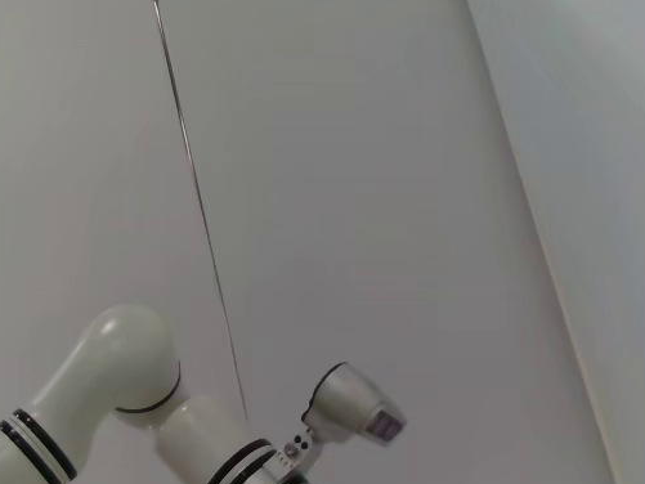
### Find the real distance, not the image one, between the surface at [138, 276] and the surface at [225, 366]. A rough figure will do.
about 14 cm

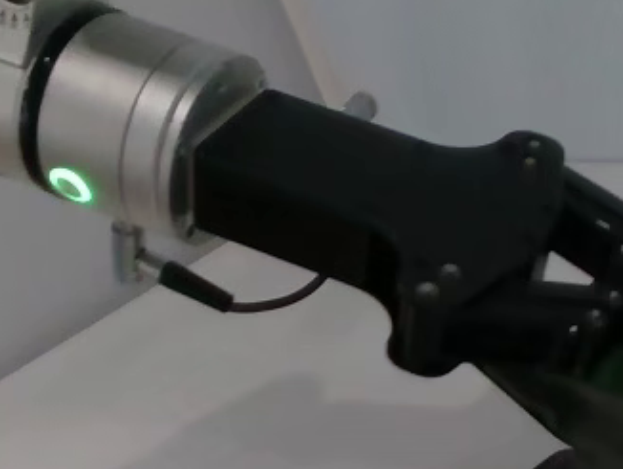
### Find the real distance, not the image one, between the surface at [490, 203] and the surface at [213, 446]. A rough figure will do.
about 34 cm

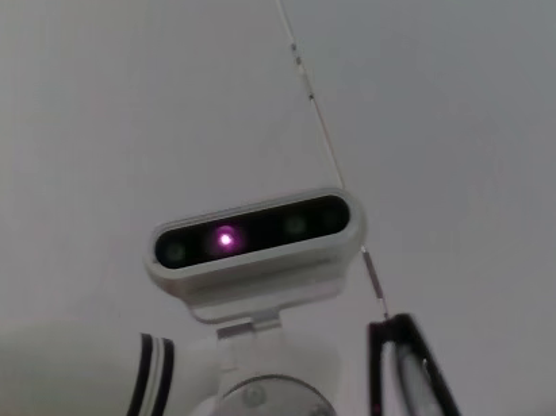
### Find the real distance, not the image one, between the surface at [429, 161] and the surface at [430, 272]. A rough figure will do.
about 10 cm

